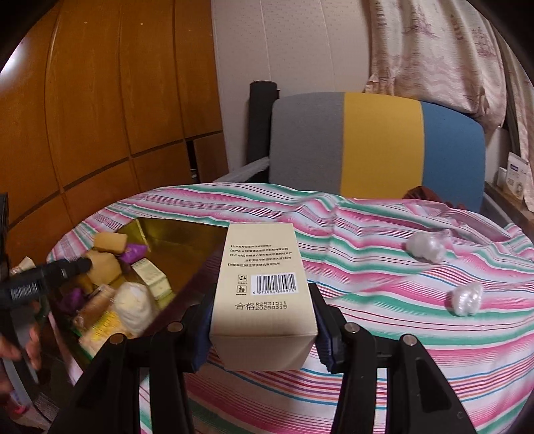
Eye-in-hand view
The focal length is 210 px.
width across the tall beige carton at column 264, row 327 (inches) ... 1.9
straight-line distance the purple snack bag at column 134, row 252 to the tall beige carton at column 264, row 327 (inches) ... 13.0
closest between the tall beige carton at column 264, row 327 and the purple snack bag at column 134, row 252 ... tall beige carton
